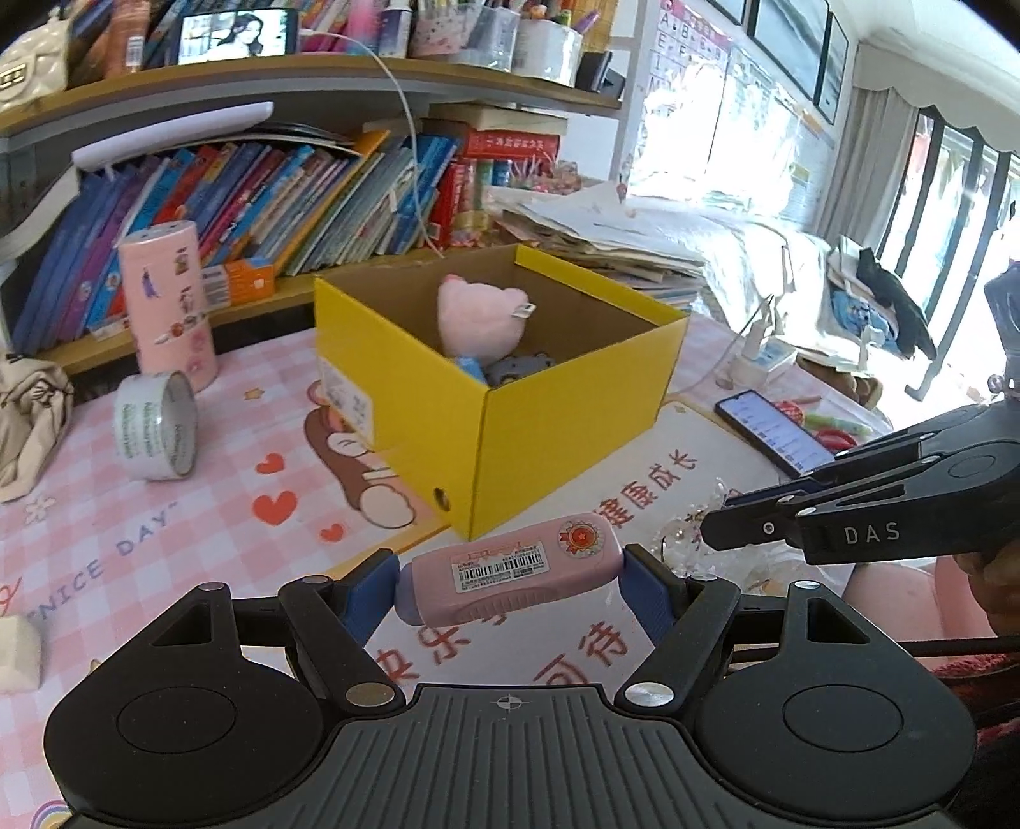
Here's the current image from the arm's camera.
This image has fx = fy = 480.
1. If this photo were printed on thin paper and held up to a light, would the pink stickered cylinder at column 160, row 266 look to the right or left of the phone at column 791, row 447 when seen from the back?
Right.
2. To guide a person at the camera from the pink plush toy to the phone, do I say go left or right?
Right.
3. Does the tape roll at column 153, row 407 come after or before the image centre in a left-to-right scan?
Before.
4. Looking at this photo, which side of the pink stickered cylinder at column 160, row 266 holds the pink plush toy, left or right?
Right.
